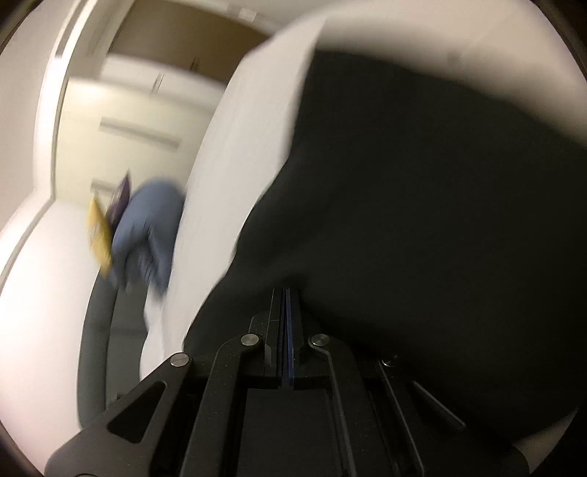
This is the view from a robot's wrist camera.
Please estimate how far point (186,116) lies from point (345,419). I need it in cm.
291.5 centimeters

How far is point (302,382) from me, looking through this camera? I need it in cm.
7.0 centimeters

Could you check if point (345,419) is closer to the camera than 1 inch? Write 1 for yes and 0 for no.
0

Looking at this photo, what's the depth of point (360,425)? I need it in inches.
1.7 inches

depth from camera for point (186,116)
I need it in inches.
85.1 inches

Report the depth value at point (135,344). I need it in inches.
53.0 inches

